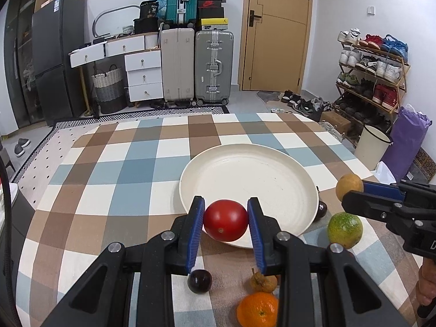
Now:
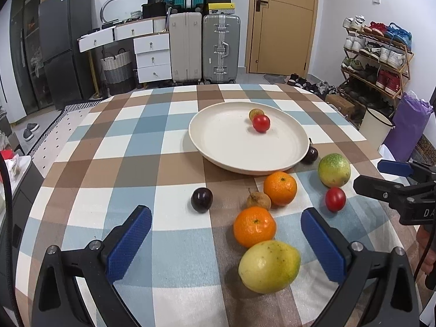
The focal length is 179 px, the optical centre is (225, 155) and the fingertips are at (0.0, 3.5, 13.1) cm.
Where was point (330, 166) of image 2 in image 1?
[343, 230]
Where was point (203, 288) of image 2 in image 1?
out of view
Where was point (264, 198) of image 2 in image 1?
[270, 281]
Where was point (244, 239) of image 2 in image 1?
out of view
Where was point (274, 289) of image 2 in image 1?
out of view
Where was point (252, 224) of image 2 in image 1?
[257, 315]
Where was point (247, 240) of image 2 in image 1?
out of view
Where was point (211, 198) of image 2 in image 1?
[210, 279]
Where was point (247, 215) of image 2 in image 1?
[251, 304]
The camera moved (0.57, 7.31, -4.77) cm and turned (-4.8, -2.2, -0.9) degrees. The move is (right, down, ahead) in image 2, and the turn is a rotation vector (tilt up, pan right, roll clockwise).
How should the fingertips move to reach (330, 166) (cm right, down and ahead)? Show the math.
Same point in image 1: (343, 230)
Lens distortion: too large to triangulate
Estimated depth ≈ 24.1 cm
Right of the camera ≈ 16.2 cm
Down from the camera ≈ 1.7 cm
From the fingertips = (right, down, depth) - fingertips = (16.2, 1.7, 24.1) - (0.0, 3.5, 13.1) = (16.2, -1.8, 11.0) cm
Between the fingers? no
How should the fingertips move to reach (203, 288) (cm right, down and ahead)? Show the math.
Same point in image 1: out of view, so can't triangulate
Estimated depth ≈ 15.2 cm
Right of the camera ≈ -2.4 cm
Down from the camera ≈ 14.3 cm
From the fingertips = (right, down, depth) - fingertips = (-2.4, 14.3, 15.2) - (0.0, 3.5, 13.1) = (-2.4, 10.8, 2.1) cm
Between the fingers? no
